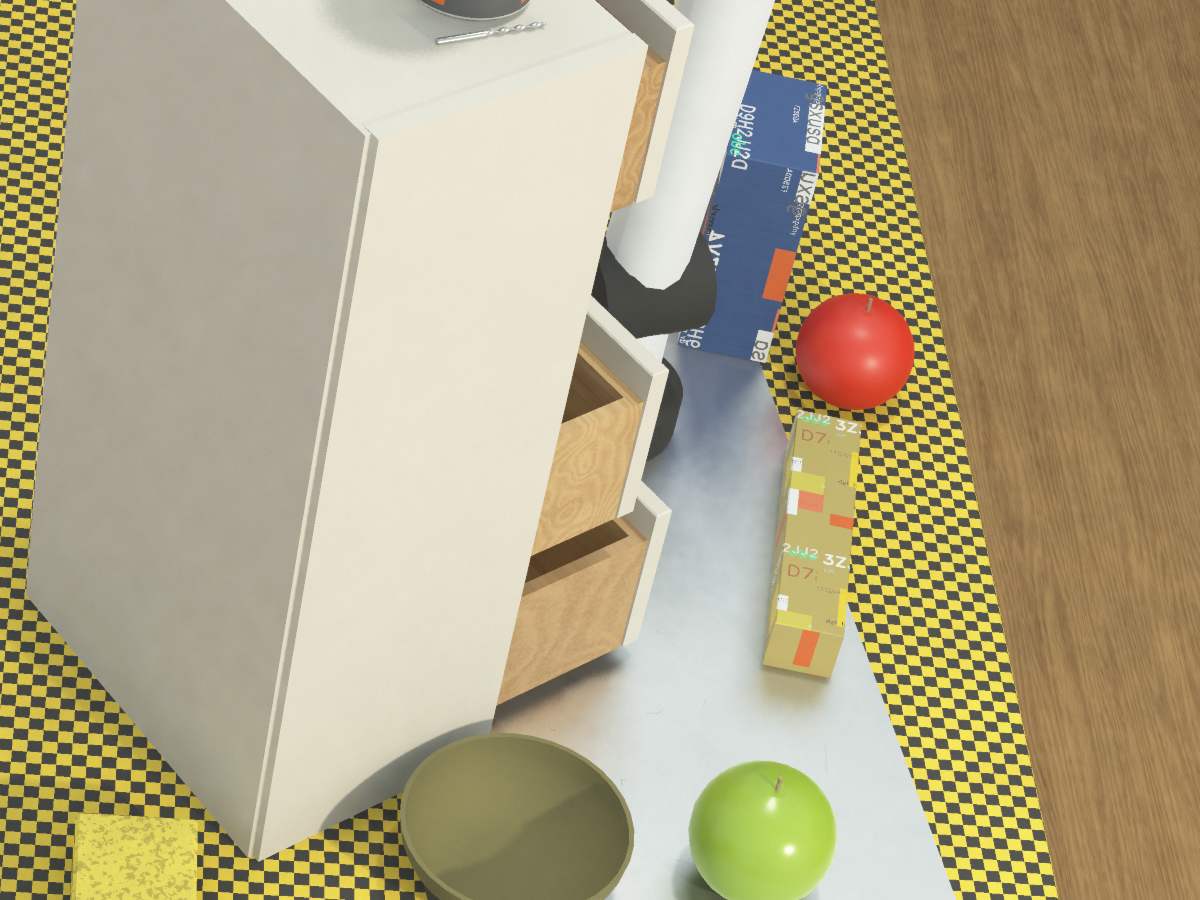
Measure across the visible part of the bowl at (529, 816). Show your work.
True size ~ 13.0 cm
Edge pixels: (400, 816), (631, 816)
Size in the image = 631 - 400 = 231 px
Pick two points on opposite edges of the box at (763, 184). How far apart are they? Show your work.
True size ~ 19.1 cm
Edge pixels: (716, 352), (794, 78)
Size in the image = sqrt((794 - 716)**2 + (352 - 78)**2) = 285 px
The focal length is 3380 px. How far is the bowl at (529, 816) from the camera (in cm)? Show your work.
Distance from the camera = focal length * true size / size in the image = 3380 * 13.0 / 231 = 190.2 cm
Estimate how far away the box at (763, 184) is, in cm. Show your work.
Distance from the camera = focal length * true size / size in the image = 3380 * 19.1 / 285 = 226.5 cm
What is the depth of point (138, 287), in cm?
176.1
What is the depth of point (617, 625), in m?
2.023
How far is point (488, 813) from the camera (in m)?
1.935
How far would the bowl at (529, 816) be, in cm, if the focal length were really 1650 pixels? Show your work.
Distance from the camera = focal length * true size / size in the image = 1650 * 13.0 / 231 = 92.9 cm
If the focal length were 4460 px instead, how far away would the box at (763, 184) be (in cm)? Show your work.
Distance from the camera = focal length * true size / size in the image = 4460 * 19.1 / 285 = 298.9 cm
